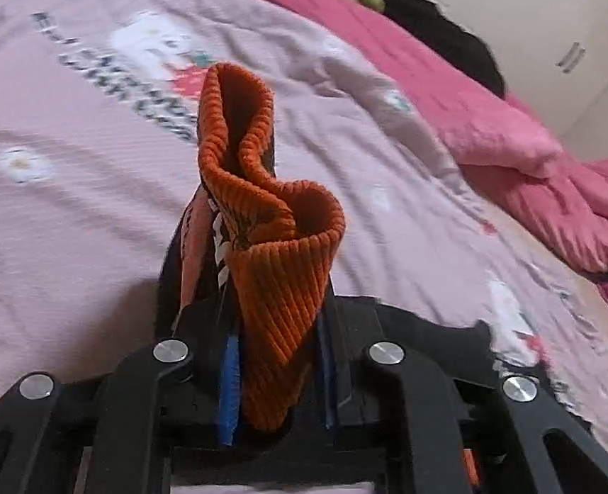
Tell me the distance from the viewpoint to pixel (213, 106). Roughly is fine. It's 10 centimetres away.
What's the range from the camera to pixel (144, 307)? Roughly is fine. 23 centimetres from the camera.
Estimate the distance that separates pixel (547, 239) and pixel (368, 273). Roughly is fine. Looks like 91 centimetres.
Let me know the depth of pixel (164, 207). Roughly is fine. About 28 centimetres.
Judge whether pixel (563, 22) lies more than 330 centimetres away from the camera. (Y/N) N.
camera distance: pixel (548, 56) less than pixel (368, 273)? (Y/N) N.
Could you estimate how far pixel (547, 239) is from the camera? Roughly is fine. Estimated at 107 centimetres.
